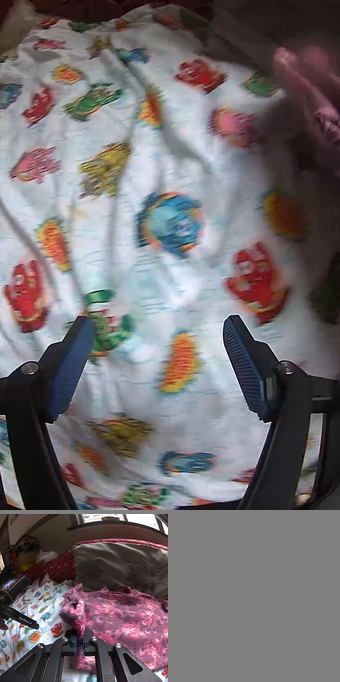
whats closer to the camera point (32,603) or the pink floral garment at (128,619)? The pink floral garment at (128,619).
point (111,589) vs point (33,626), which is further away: Point (111,589).
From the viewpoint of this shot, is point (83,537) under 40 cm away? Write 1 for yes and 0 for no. 0
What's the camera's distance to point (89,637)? 8 cm.
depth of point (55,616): 26 cm.
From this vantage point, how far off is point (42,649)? 5 cm.
